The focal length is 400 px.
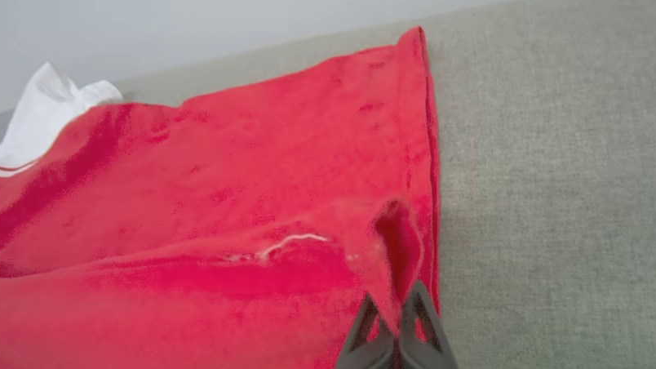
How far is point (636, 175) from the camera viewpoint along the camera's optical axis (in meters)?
0.170

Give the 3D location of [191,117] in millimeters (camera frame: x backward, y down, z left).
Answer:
(-323, -49, 100)

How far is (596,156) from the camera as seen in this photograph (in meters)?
0.183

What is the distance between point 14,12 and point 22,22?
0.64 inches

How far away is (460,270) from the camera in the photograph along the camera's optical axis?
0.587 ft

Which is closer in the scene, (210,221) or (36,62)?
(210,221)

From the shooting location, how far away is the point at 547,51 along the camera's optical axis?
23.6 cm

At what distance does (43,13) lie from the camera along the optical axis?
0.605 meters

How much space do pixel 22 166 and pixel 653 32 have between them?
47.8 centimetres

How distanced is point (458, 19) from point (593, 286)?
0.211 metres

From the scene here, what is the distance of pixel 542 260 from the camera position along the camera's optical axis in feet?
0.546

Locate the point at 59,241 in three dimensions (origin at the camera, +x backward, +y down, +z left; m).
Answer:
(-0.290, 0.038, 0.176)

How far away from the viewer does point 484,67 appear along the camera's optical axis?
9.69 inches

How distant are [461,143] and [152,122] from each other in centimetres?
23.7

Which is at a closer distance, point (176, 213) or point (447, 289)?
point (447, 289)

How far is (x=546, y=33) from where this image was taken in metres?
0.246

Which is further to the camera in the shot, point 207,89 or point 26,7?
point 26,7

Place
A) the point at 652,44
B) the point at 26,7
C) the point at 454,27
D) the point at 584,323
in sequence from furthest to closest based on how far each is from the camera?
the point at 26,7 → the point at 454,27 → the point at 652,44 → the point at 584,323

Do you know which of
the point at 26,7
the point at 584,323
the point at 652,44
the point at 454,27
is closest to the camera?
the point at 584,323

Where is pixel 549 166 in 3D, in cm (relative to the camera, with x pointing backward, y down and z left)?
(-19.0, -1.0, -11.1)

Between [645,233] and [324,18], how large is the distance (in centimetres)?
46.5

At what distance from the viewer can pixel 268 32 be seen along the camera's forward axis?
0.568 meters

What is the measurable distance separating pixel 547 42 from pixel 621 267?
0.500 ft
